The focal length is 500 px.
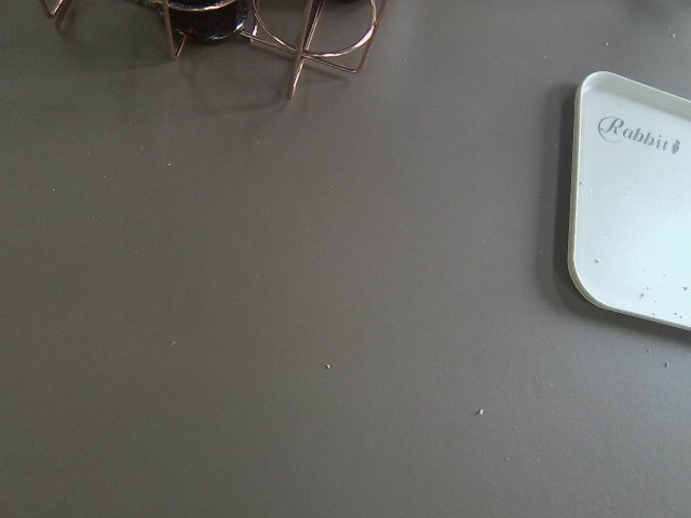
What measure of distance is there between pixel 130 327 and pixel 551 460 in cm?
29.9

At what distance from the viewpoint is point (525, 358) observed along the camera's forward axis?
14.56 inches

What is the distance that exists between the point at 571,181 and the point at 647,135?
4.23 inches

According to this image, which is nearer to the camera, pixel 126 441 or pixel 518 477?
pixel 126 441

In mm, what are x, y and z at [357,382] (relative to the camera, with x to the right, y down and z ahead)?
(8, 81, 337)

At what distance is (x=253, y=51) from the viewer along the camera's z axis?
390 millimetres

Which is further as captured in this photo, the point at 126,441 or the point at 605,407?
the point at 605,407

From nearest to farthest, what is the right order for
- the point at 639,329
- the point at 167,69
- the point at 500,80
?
1. the point at 167,69
2. the point at 639,329
3. the point at 500,80

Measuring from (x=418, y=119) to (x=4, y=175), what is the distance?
29.7 cm

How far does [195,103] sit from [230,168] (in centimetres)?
5.7

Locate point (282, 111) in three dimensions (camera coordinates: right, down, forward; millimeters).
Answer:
(-48, -114, 381)

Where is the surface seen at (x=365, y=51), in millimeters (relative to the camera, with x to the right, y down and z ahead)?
(15, -166, 396)

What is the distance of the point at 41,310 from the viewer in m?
0.31

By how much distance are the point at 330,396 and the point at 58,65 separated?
298 millimetres

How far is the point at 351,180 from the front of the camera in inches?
14.87

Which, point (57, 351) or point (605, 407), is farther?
point (605, 407)

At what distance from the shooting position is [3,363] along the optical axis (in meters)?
0.29

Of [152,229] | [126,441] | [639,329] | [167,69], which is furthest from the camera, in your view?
[639,329]

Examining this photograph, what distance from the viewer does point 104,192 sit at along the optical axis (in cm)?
33.4

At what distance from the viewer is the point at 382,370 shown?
0.34m

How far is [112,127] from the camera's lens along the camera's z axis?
0.35 m

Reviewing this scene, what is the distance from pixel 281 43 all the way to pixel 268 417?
0.28 meters

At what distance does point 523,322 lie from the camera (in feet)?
1.24
